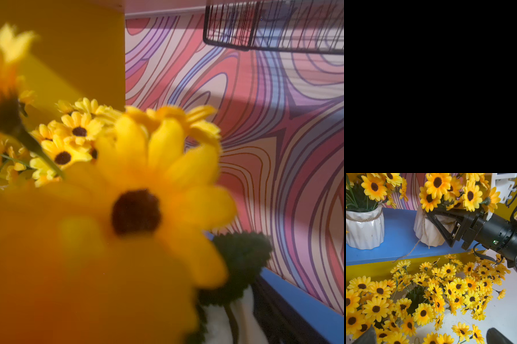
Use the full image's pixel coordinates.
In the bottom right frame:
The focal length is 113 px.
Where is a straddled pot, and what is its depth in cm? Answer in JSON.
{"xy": [425, 230], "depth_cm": 24.6}
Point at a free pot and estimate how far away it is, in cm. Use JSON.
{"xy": [362, 228], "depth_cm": 21.4}
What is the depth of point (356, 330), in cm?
17.8
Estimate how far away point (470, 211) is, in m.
0.18
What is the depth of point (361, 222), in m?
0.21
